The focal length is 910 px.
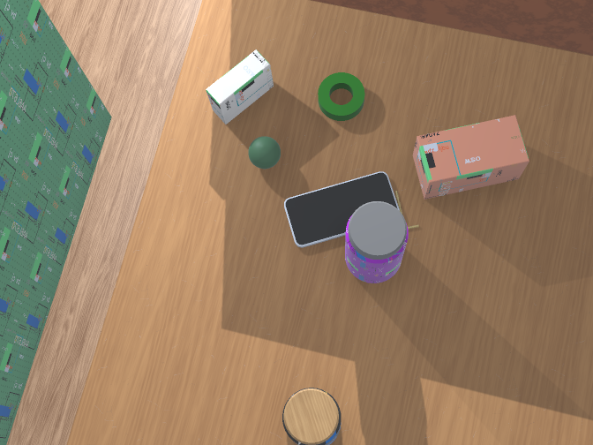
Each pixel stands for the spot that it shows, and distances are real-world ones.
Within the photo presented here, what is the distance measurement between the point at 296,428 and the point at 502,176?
0.42 m

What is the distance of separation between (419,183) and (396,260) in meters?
0.17

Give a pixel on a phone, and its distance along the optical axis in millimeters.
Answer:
(334, 207), 1184 millimeters

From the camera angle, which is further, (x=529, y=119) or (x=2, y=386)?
(x=2, y=386)

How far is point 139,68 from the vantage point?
2.05m

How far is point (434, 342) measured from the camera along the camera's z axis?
1.14m

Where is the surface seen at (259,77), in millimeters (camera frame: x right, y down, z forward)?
(-48, -189, 1186)

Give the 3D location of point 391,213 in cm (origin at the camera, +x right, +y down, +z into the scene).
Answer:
(10.9, -1.1, 104.6)

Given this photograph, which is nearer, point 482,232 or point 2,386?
point 482,232

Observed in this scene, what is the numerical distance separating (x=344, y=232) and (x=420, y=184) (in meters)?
0.12

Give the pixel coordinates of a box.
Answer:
[240,86]

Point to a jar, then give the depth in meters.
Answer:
(375, 242), 1.037 meters

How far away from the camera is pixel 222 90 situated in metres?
1.17

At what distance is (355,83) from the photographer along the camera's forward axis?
1219 mm

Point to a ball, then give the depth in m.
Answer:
[264,152], 1.174 m

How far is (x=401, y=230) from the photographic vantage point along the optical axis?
3.411 feet

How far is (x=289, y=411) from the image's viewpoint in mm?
1020

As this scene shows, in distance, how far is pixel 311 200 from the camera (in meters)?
1.19

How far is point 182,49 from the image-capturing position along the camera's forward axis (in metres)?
2.06

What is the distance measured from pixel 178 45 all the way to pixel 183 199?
0.94 metres
